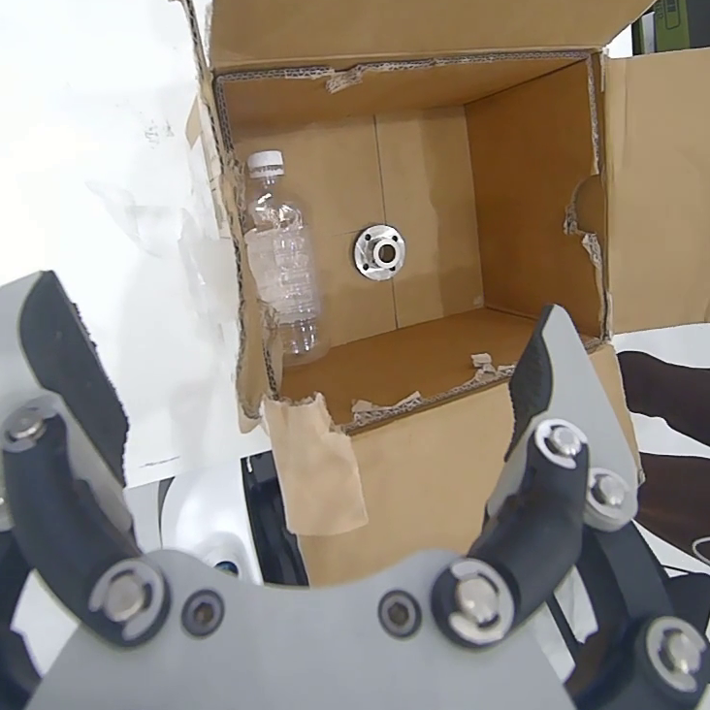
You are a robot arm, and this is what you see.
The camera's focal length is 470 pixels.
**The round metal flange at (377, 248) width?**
5.4 centimetres

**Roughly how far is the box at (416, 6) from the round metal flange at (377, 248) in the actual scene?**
24.5 centimetres

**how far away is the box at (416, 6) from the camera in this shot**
25.1 centimetres

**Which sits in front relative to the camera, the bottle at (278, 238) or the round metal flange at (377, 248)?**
the bottle

